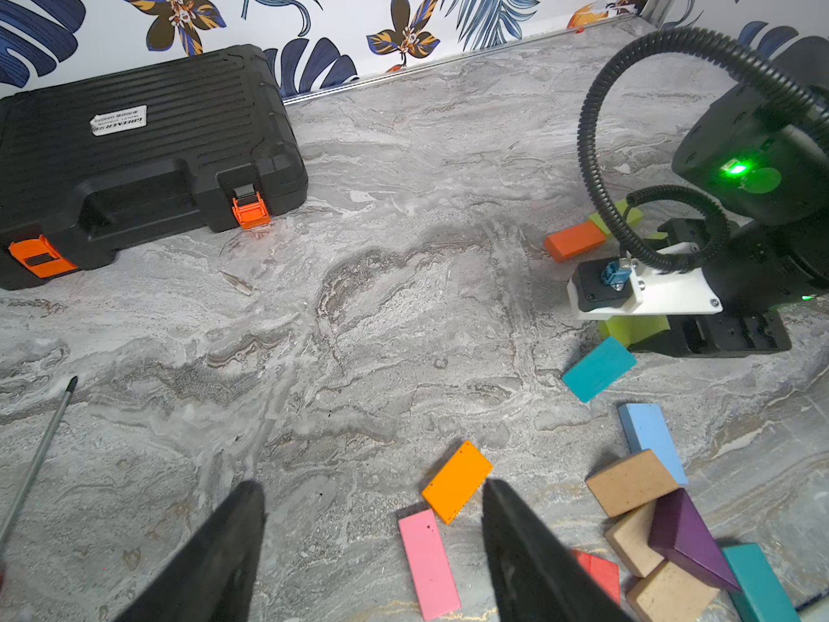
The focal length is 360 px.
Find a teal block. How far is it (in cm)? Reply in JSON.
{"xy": [769, 615], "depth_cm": 24.4}
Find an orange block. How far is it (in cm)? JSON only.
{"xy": [465, 472], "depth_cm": 29.8}
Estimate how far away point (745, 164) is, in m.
0.191
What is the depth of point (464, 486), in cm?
29.3
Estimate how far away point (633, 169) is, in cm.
47.9
